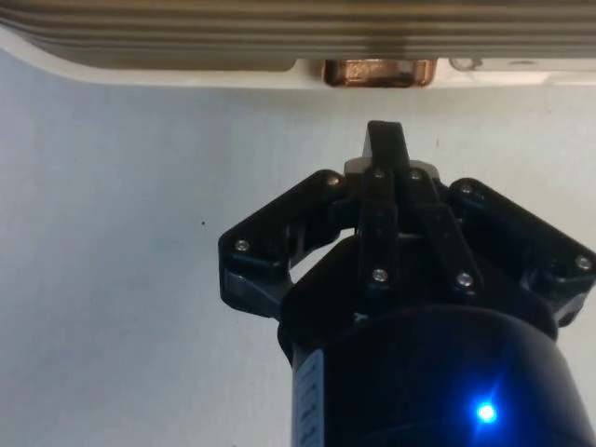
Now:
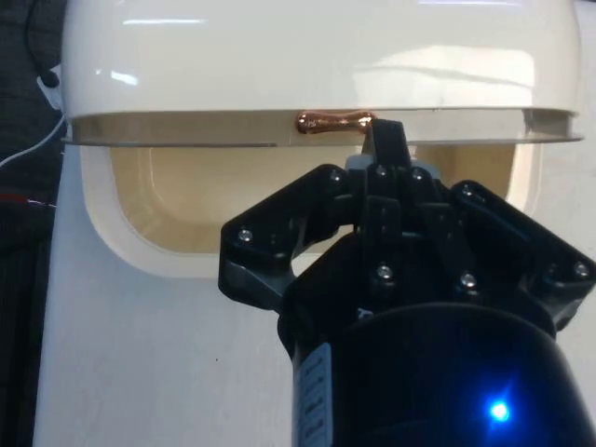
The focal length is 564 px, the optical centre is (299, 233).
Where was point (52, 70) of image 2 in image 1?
out of view
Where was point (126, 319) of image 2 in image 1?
[59, 161]
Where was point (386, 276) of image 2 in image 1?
moved
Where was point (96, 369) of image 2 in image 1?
[26, 231]
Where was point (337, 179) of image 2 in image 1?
moved
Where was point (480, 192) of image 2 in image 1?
on the gripper
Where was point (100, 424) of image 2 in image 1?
[42, 303]
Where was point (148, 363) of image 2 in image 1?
[100, 225]
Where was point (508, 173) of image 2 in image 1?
out of view
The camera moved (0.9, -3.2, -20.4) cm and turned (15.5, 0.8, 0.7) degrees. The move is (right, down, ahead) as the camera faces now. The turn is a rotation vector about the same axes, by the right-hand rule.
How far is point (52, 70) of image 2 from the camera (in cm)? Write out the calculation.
Same point in image 1: out of view, so can't triangulate
Depth by eye ≈ 128.6 cm
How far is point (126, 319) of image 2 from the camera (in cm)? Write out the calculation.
Same point in image 1: (59, 161)
Lens distortion: small
With the camera's turn undone = (59, 161) rotated by (-15.5, -0.8, -0.7) degrees = (49, 318)
Disparity in x = 49 − 126 = -77 px
Pixels from centre = 49 − 299 = -250 px
Depth = (focal length × move right − pixels from centre × move ahead) / disparity = (564 × 0.9 − (-250) × (-20.4)) / (-77) = (507.6 − 5100) / (-77) = -4592.4 / (-77) = 59.6 cm
